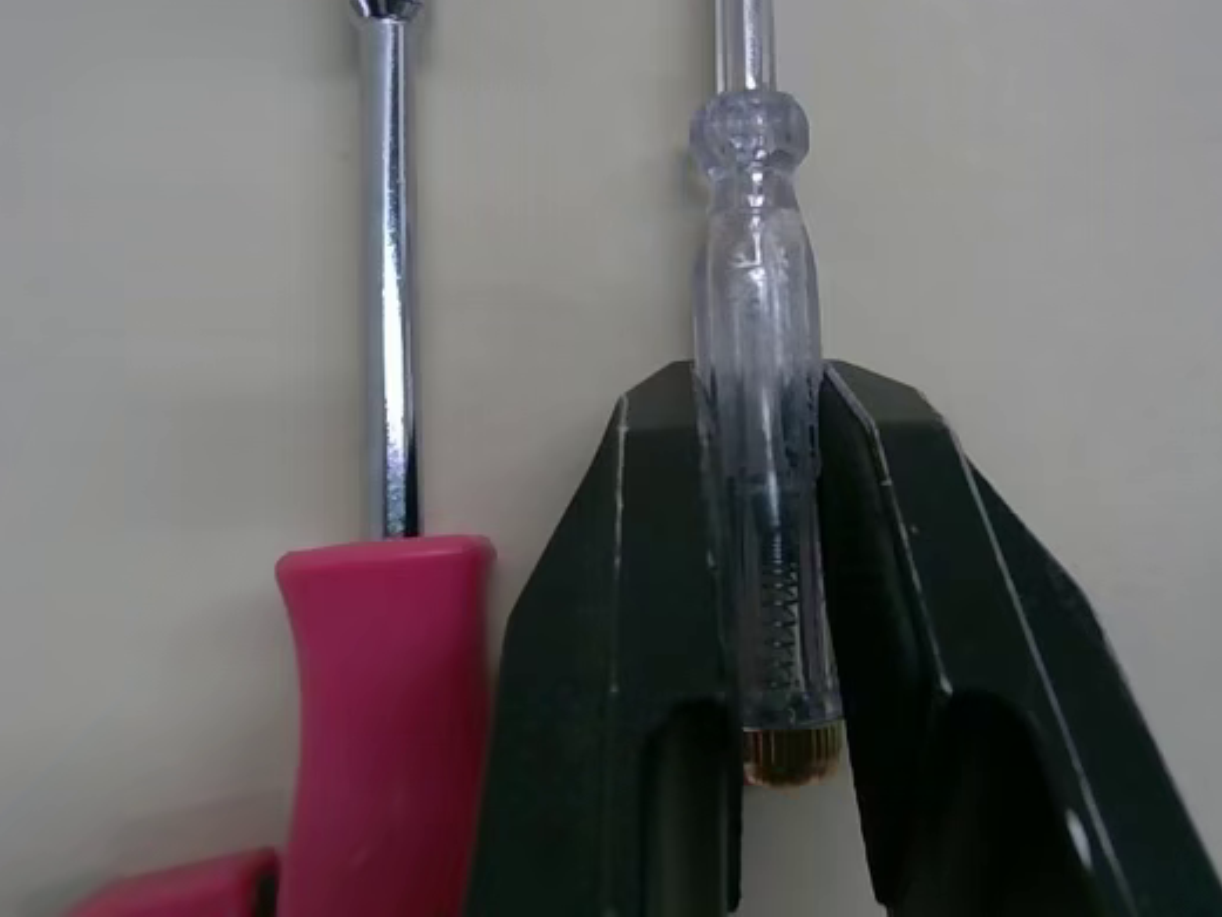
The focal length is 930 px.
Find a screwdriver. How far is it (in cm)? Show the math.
Pixel: (758, 359)
Opposite edges: (695, 293), (815, 286)
Size in pixels = √((815 - 695)² + (293 - 286)²) = 120 px
Physical size ≈ 1.3 cm
Distance = focal length × physical size / size in pixels = 930 × 1.3 / 120 = 10.1 cm
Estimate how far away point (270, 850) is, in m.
0.091
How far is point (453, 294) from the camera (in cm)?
10.5
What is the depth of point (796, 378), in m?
0.096
